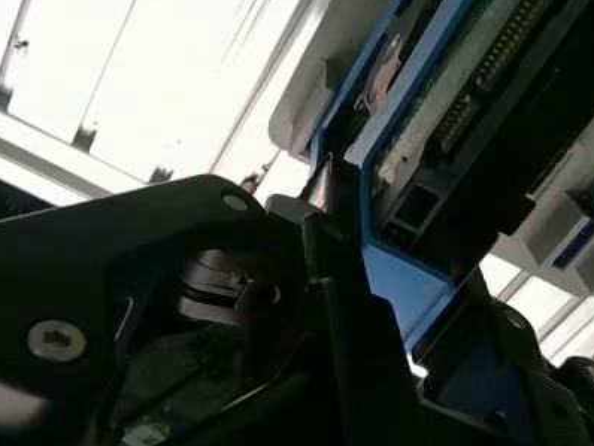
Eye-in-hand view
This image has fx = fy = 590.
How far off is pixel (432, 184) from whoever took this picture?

12.2 centimetres

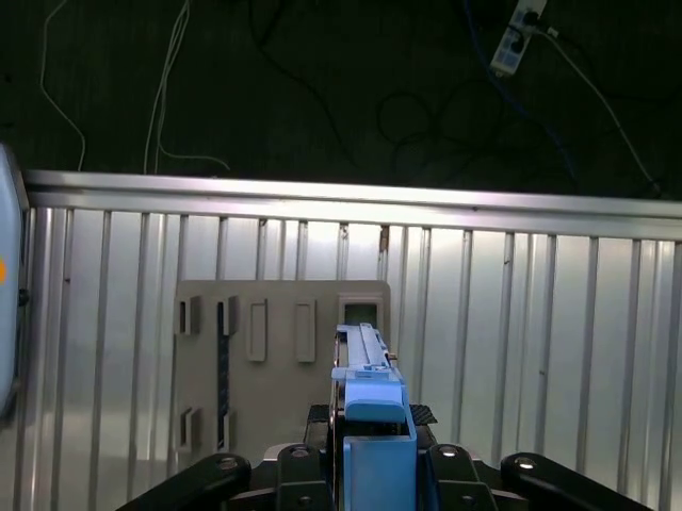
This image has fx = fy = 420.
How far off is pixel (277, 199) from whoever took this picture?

41.4 centimetres

